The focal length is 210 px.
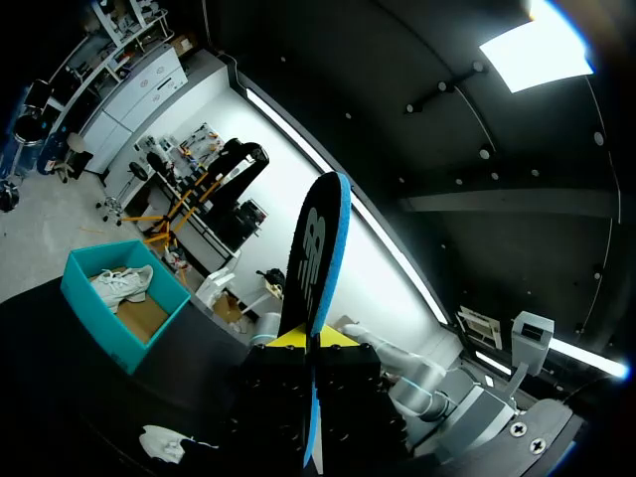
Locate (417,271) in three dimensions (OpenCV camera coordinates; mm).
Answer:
(1777, 491, 3358)

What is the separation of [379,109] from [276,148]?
1685 mm

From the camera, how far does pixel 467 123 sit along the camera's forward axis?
1393 mm

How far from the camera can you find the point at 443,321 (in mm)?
3905

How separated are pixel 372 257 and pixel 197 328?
10.640 feet

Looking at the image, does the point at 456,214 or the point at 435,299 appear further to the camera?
the point at 435,299

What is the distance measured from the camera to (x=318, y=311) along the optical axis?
4.01 inches

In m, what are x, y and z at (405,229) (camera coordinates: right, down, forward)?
(1.489, -0.244, 3.270)

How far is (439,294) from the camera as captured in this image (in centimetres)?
359.6

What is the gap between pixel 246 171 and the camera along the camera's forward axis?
7.144 feet

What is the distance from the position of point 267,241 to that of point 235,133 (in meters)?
1.86

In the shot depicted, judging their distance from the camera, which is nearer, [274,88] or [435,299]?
[274,88]

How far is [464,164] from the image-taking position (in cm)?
181.1

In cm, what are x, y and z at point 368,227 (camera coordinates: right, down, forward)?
(90.0, -28.9, 356.7)

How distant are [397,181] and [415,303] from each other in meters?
2.56

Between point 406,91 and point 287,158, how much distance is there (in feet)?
6.77

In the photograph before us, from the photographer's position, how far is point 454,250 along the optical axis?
10.525 ft

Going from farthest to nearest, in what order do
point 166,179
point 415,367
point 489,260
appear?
point 489,260 > point 166,179 > point 415,367

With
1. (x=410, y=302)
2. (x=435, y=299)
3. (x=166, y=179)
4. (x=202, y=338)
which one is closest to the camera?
(x=202, y=338)

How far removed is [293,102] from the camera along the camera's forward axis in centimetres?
265.7

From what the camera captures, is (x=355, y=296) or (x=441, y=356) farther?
(x=441, y=356)

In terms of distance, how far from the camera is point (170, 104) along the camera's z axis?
194.7 centimetres

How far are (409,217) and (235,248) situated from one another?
275.9cm
